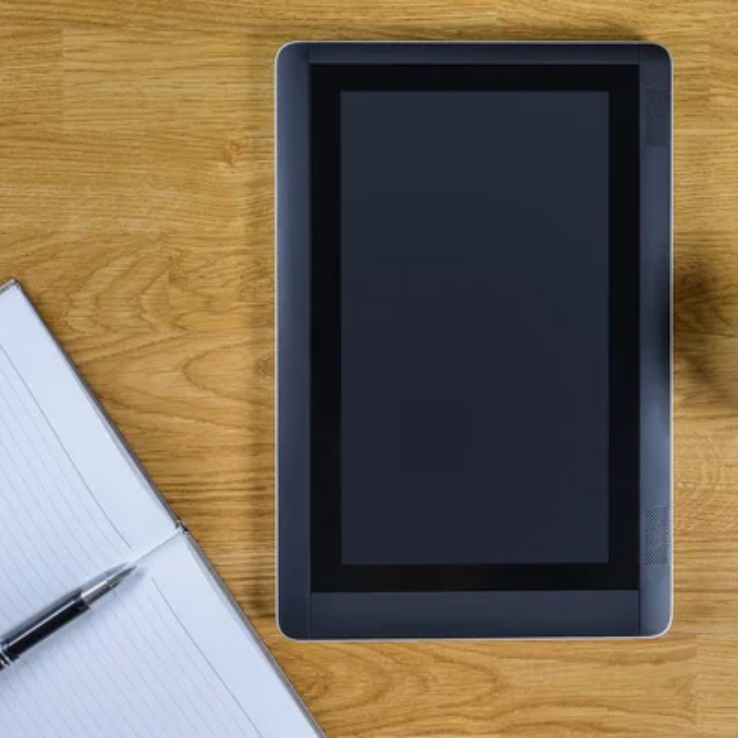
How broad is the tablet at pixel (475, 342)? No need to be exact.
23 cm.
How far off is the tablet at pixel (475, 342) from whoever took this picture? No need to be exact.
88 cm.
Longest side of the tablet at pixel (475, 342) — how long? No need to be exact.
35 cm.
